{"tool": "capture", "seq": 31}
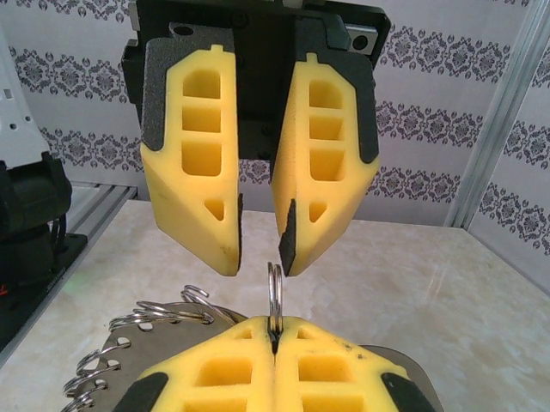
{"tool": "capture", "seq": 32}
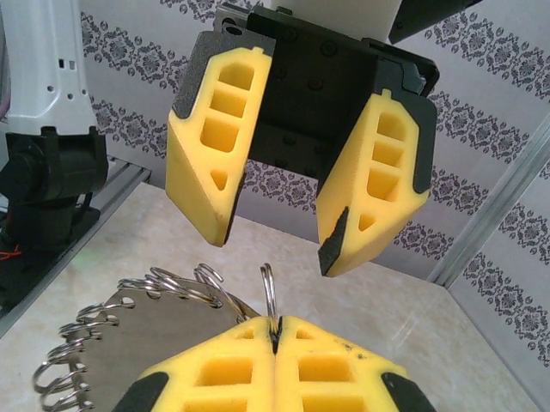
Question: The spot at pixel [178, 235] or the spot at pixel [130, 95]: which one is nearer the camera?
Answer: The spot at pixel [178, 235]

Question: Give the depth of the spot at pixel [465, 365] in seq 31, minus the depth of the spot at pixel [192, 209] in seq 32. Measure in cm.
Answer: 27.2 cm

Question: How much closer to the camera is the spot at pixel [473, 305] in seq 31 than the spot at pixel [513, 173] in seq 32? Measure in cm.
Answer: 24.4 cm

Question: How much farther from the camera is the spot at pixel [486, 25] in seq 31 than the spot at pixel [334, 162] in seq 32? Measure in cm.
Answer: 48.2 cm

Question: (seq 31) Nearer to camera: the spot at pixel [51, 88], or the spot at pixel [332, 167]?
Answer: The spot at pixel [332, 167]

